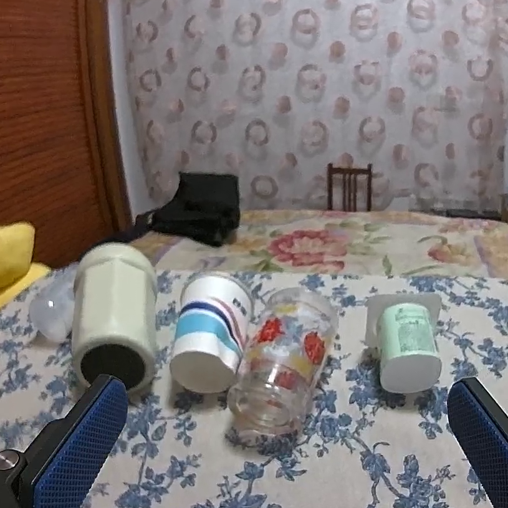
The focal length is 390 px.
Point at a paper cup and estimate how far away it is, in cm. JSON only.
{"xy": [217, 306], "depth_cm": 30.4}
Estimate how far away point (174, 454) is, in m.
0.238
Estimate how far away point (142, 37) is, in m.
1.881
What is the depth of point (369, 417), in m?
0.259
